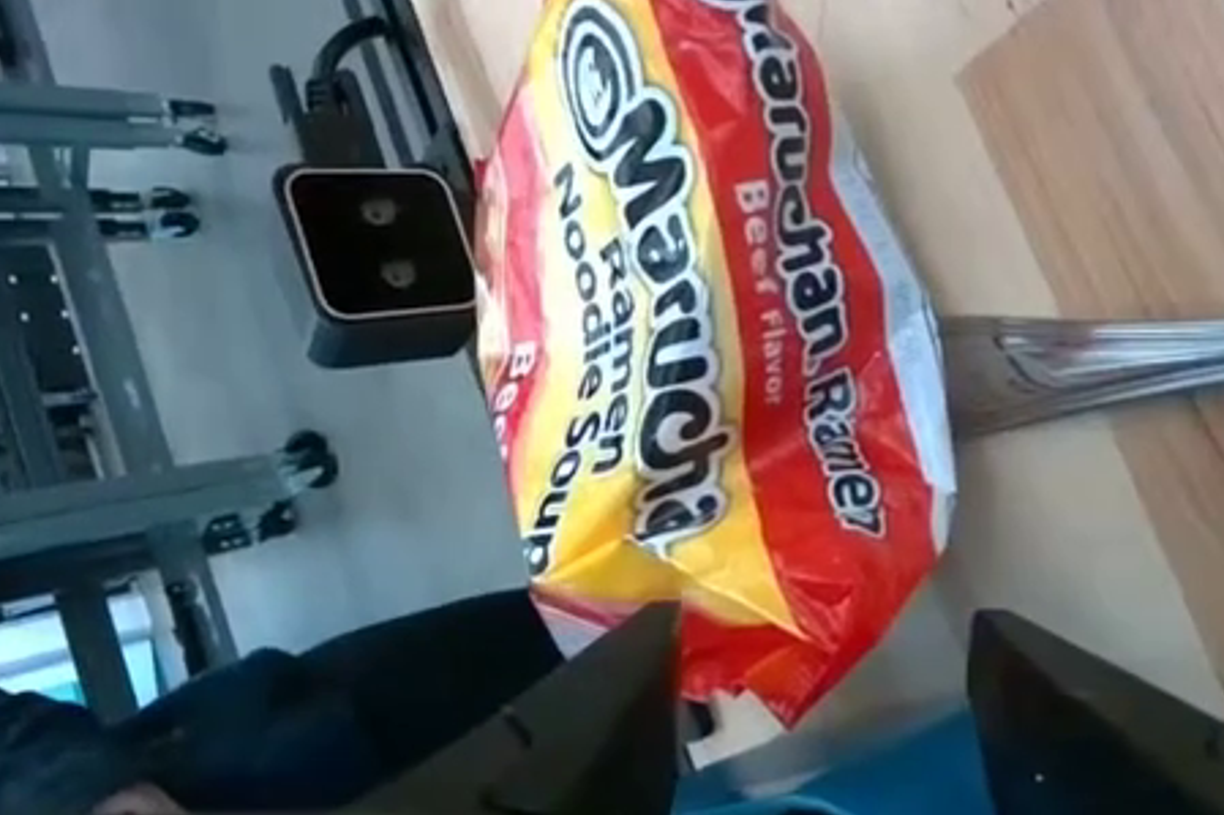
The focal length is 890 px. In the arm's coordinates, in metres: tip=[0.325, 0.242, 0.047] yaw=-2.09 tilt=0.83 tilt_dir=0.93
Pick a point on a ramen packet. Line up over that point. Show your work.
Ramen packet: pixel (707, 342)
Spot straight below the gripper: (833, 641)
Error right in the image ≈ -0.030 m
Error up in the image ≈ 0.034 m
Image right, in the arm's axes = (cos(yaw), sin(yaw)) = (cos(-2.09), sin(-2.09)) = (-0.496, -0.868)
Image up, in the arm's axes = (-sin(yaw), cos(yaw)) = (0.868, -0.496)
Move = error right × image right + error up × image up = -0.030 × (-0.496, -0.868) + 0.034 × (0.868, -0.496) = (0.044, 0.009) m
New position = tip + move = (0.325, 0.242) + (0.044, 0.009) = (0.369, 0.251) m
Distance to move = √(0.044² + 0.009²) = 0.045 m
Lined up already (within 0.02 m)? 0.045 ≥ 0.02, so no
